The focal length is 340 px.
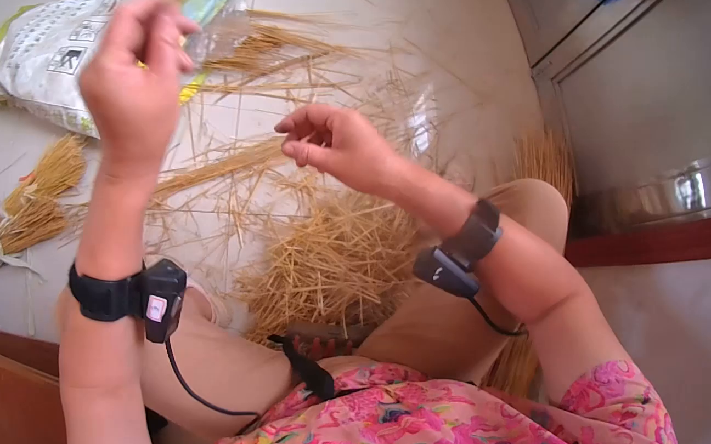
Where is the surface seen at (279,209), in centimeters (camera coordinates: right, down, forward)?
(-17.1, -2.9, 75.3)

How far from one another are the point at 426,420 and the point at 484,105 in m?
0.87

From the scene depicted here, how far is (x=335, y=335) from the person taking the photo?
1.876 feet

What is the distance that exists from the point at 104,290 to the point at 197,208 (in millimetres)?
554

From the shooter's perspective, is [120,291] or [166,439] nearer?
[120,291]

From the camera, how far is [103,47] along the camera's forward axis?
5.14 inches

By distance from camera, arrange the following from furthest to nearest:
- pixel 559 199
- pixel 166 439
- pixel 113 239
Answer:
1. pixel 166 439
2. pixel 559 199
3. pixel 113 239

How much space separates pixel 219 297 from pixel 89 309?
525 millimetres

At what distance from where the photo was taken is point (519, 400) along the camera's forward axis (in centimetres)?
26.4

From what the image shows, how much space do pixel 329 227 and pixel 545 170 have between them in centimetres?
58.2

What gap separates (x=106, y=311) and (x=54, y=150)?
0.74m

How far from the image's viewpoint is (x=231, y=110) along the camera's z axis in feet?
2.47

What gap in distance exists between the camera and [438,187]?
1.005ft

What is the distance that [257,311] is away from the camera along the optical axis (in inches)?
28.02

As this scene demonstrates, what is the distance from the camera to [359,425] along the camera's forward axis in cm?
28.6

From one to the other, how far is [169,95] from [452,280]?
0.29 m

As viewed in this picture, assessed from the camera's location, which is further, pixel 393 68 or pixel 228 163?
pixel 393 68

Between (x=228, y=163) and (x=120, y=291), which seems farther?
(x=228, y=163)

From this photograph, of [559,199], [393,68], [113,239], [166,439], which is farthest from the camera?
[393,68]

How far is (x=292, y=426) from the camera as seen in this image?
0.909 ft

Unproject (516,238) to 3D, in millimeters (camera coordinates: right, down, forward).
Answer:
(156, 16, 299)

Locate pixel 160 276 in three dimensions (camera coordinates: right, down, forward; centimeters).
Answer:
(-14.2, 4.2, 21.8)

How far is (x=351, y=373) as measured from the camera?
0.40 metres
